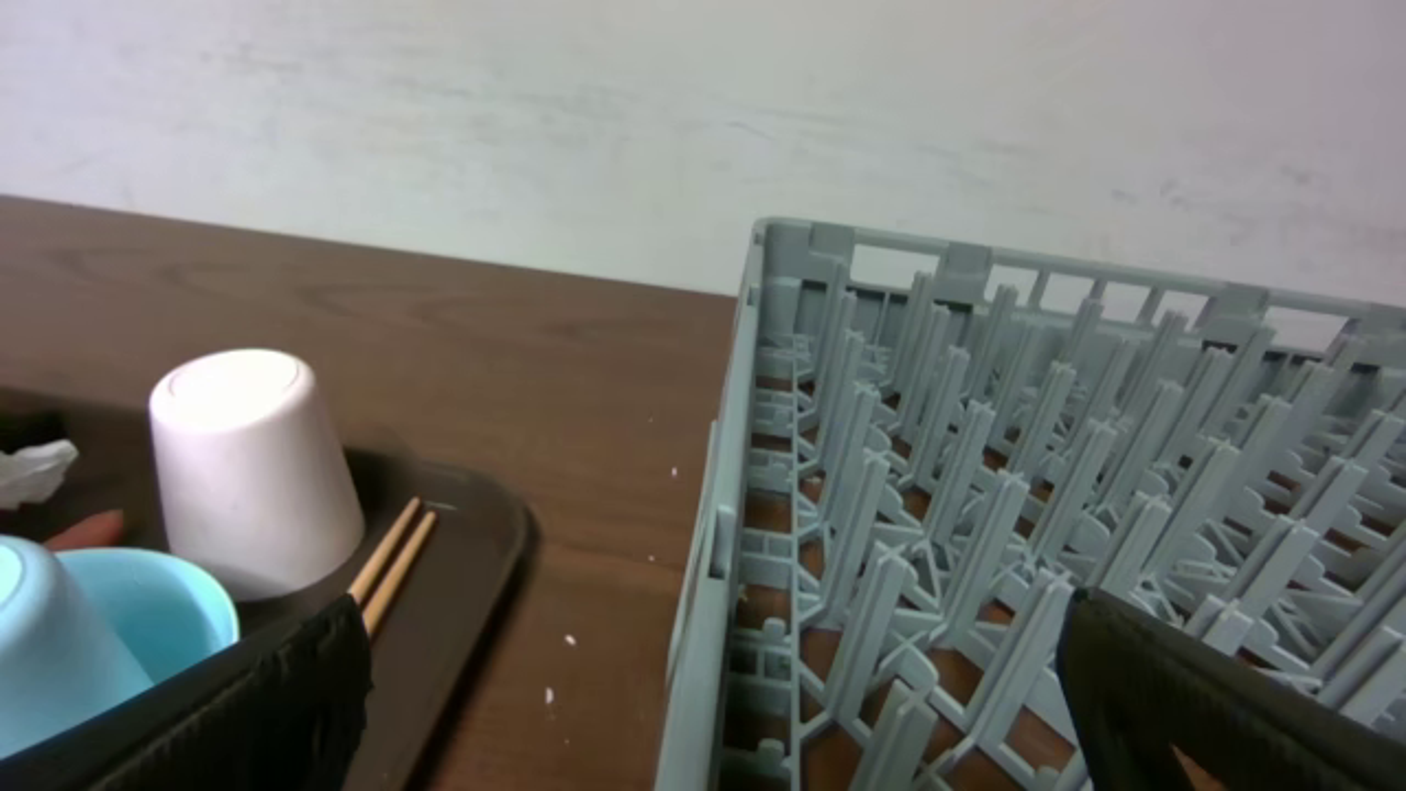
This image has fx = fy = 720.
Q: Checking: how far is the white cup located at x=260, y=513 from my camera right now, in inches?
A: 10.8 inches
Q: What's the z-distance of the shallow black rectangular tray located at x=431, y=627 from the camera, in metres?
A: 0.289 metres
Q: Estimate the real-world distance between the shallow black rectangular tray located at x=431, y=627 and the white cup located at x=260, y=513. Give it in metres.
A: 0.080 metres
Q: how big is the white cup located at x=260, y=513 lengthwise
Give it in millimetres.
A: 101 millimetres
